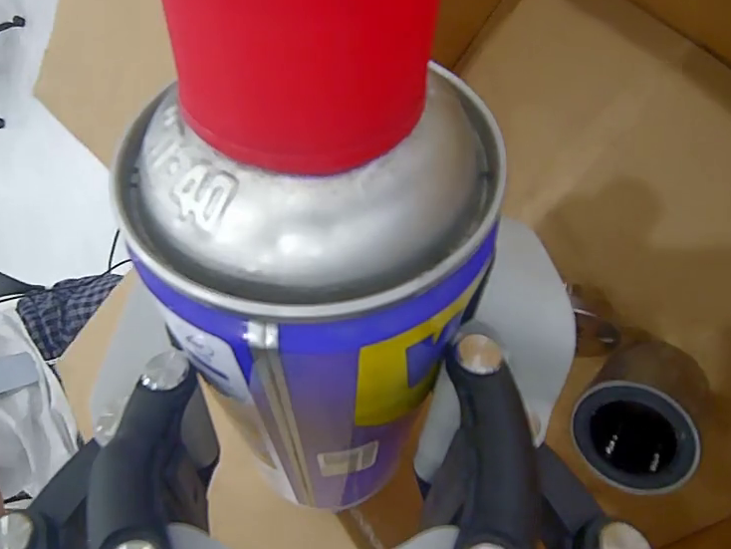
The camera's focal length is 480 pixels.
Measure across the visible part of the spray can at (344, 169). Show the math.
Physical size ≈ 6.2 cm
Edge pixels: (121, 146), (503, 186)
Size in the image = √((503 − 121)² + (186 − 146)²) = 384 px
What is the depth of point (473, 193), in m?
0.07
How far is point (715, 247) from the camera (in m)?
0.23
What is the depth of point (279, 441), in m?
0.10
